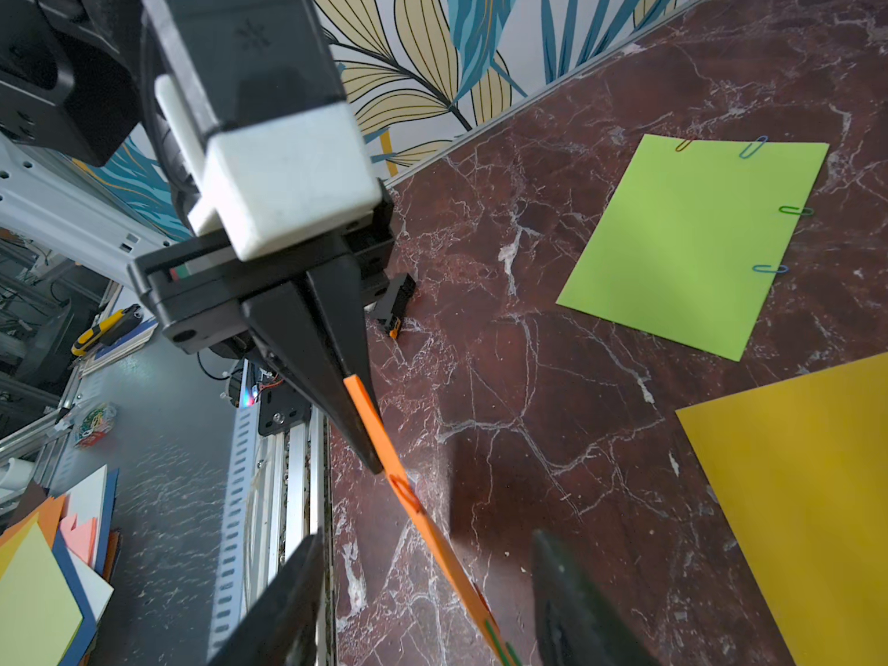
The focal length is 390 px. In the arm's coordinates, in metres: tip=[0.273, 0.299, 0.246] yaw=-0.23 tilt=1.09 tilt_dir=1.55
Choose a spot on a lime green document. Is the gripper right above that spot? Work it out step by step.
Lime green document: pixel (691, 240)
Where the gripper would land: (552, 590)
Error right in the image ≈ 0.166 m
Error up in the image ≈ 0.247 m
Image right, in the arm's axes = (cos(yaw), sin(yaw)) = (cos(-0.23), sin(-0.23)) = (0.974, -0.228)
Image up, in the arm's axes = (-sin(yaw), cos(yaw)) = (0.228, 0.974)
Move = error right × image right + error up × image up = 0.166 × (0.974, -0.228) + 0.247 × (0.228, 0.974) = (0.218, 0.203) m
Goal = tip + move = (0.273, 0.299) + (0.218, 0.203) = (0.491, 0.502) m
Distance to move = √(0.218² + 0.203²) = 0.298 m
Lined up (within 0.02 m)? 0.298 ≥ 0.02, so no
